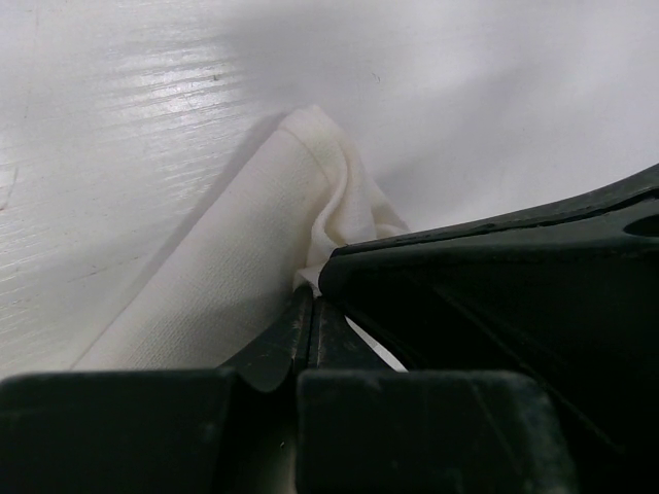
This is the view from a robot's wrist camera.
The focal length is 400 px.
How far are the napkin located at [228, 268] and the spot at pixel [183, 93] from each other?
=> Looks like 55 mm.
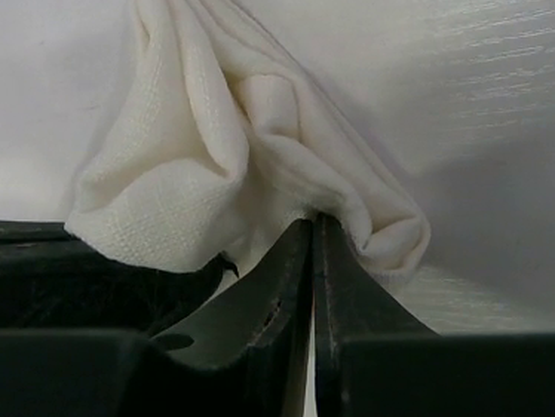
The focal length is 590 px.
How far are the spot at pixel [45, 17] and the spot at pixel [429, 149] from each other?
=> Looks like 130 mm.
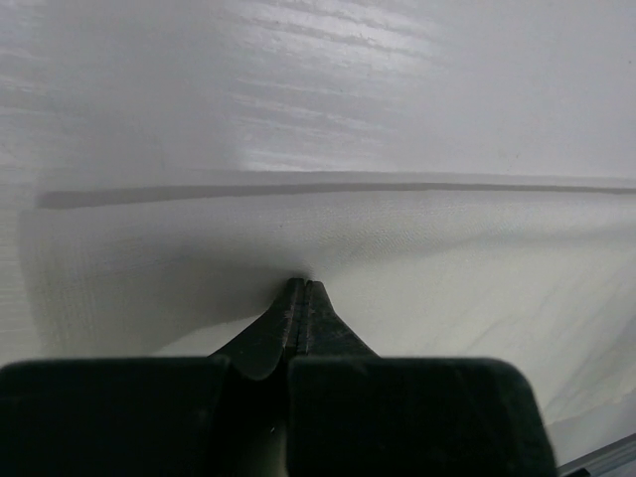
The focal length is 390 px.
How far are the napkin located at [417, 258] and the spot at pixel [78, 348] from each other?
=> Looks like 134 mm.
